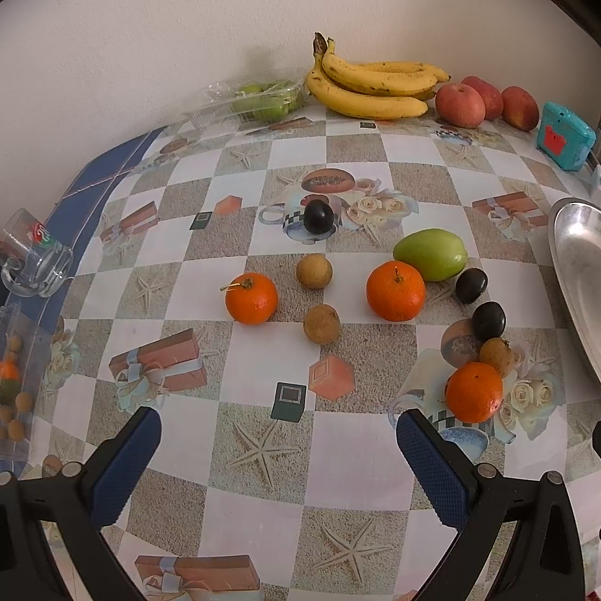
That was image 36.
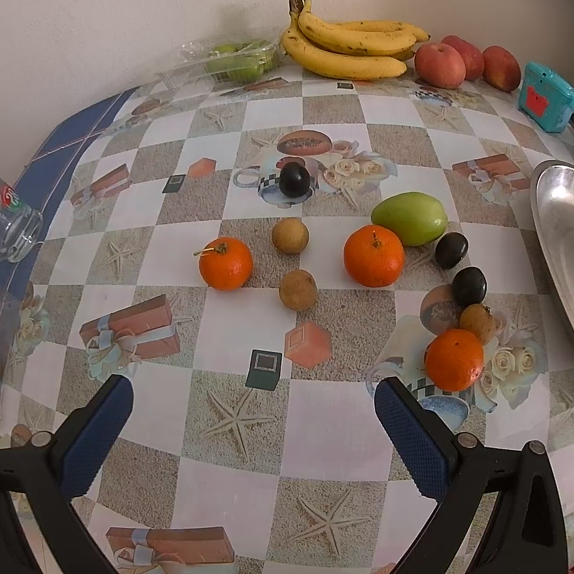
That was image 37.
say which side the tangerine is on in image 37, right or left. right
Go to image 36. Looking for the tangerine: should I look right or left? right
